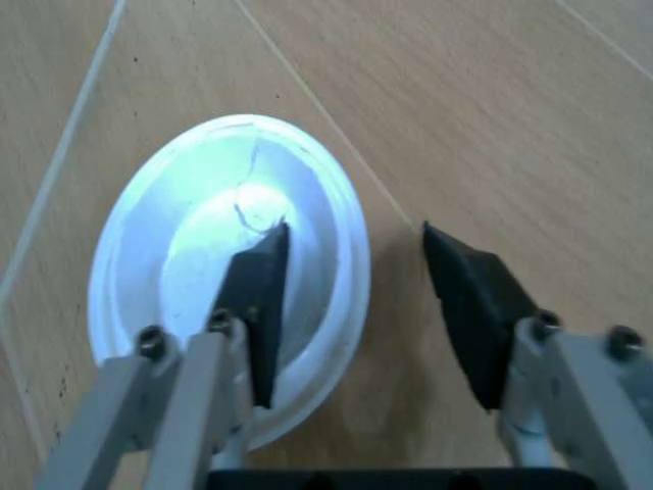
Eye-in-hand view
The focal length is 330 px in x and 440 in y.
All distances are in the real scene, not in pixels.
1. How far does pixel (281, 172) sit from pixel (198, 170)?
3.9 centimetres
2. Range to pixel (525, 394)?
8.9 centimetres
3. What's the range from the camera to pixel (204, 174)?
15.7 centimetres
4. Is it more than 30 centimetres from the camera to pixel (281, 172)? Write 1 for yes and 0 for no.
0
